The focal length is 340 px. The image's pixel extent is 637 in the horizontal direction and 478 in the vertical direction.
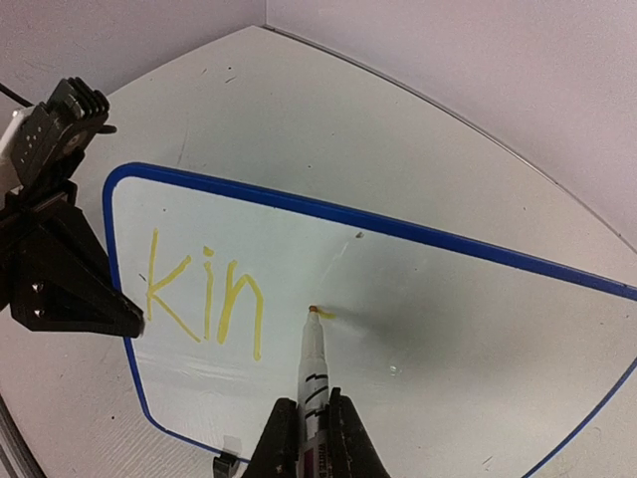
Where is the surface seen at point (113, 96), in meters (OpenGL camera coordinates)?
(-0.339, 0.249, -0.490)

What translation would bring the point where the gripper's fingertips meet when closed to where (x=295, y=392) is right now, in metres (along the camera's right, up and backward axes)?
(-0.010, -0.029, -0.075)

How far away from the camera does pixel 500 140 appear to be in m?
0.502

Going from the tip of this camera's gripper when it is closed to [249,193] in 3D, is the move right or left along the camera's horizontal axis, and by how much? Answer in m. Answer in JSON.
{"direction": "left", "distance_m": 0.025}

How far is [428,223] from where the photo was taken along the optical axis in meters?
0.378

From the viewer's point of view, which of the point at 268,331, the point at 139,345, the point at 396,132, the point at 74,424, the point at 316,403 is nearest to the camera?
the point at 316,403

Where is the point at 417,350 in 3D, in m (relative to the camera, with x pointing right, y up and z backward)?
(0.047, -0.048, -0.142)

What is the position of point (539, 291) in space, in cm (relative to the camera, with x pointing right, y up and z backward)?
(9.4, -2.1, -11.8)

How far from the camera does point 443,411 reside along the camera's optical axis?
15.8 cm

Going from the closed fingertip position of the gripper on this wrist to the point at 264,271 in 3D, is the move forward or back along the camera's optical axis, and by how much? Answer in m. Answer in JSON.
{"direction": "forward", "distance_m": 0.043}

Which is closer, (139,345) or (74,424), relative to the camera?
(139,345)

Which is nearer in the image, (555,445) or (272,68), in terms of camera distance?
(555,445)

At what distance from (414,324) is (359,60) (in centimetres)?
60.5

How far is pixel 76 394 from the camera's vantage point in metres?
0.249

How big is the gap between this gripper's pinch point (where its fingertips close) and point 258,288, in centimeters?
6.2

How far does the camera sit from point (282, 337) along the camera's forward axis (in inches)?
5.98

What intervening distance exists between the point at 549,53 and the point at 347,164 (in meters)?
0.349

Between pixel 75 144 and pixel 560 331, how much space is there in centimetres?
24.1

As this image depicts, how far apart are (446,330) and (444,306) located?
0.013 meters

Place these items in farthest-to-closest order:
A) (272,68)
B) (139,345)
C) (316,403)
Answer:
(272,68) → (139,345) → (316,403)

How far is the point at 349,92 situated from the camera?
50.7 centimetres

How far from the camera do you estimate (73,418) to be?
237 mm

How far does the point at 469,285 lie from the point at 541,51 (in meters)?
0.466

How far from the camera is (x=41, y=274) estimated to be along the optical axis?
13.8 centimetres

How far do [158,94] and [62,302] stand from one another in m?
0.441

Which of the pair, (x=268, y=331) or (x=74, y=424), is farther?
(x=74, y=424)

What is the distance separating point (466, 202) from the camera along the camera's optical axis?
1.307 ft
